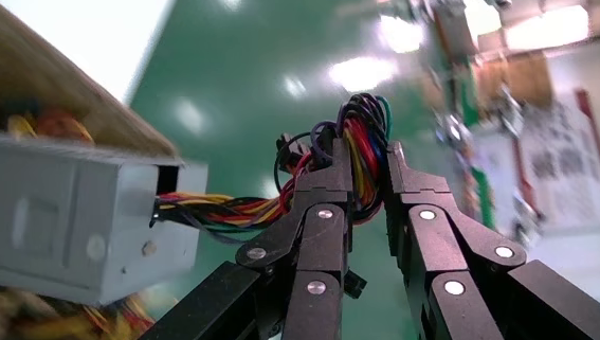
Query: Depth reading at the point at (140, 9)?
Result: 87.4 cm
Query: Which is further off, the point at (4, 323) or the point at (157, 3)?
Result: The point at (157, 3)
Query: Camera-to-point at (130, 6) range?
Result: 85.3 cm
Query: What's the 3D distance the point at (140, 9) to the point at (130, 6)?
Result: 2.3 cm
Query: Which is nearer to the camera, would you say: the point at (3, 28) or the point at (93, 64)?
Result: The point at (3, 28)
Query: how far away is the point at (157, 3) from the point at (3, 28)
Result: 59.7 cm
